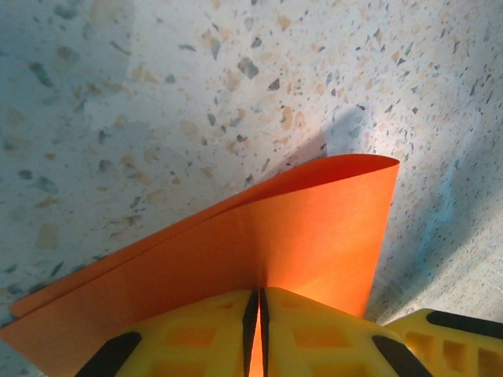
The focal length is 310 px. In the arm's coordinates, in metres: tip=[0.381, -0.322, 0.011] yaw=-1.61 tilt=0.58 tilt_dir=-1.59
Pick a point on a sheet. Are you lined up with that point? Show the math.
Sheet: at (314, 228)
Going straight down, the gripper lands at: (255, 300)
Gap right in the picture ~ 0.018 m
Gap up in the picture ~ 0.022 m
Picture right, in the arm's axes = (cos(yaw), sin(yaw)) = (cos(-1.61), sin(-1.61)) = (-0.039, -0.999)
Picture up, in the arm's axes = (-sin(yaw), cos(yaw)) = (0.999, -0.039)
Move = gap right * picture right + gap up * picture up = 0.018 * (-0.039, -0.999) + 0.022 * (0.999, -0.039) = (0.021, -0.019) m
Goal = tip + move = (0.381, -0.322) + (0.021, -0.019) = (0.402, -0.341) m
Length of the move = sqrt(0.021**2 + (-0.019)**2) = 0.028 m
Lined up (within 0.02 m)? 0.028 >= 0.02, so no
